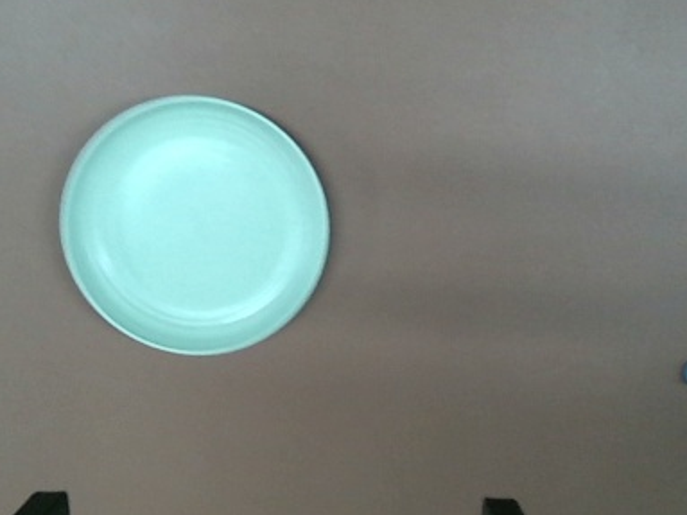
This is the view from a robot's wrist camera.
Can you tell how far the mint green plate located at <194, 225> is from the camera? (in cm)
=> Estimated at 54.7 cm.
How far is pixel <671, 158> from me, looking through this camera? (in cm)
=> I'd estimate 58.7 cm.
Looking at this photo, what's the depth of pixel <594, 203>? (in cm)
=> Pixel <594, 203> sits about 58.7 cm away.
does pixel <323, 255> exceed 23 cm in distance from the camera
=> Yes.
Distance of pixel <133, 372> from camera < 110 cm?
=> Yes.
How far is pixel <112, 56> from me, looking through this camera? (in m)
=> Roughly 0.515 m from the viewpoint.
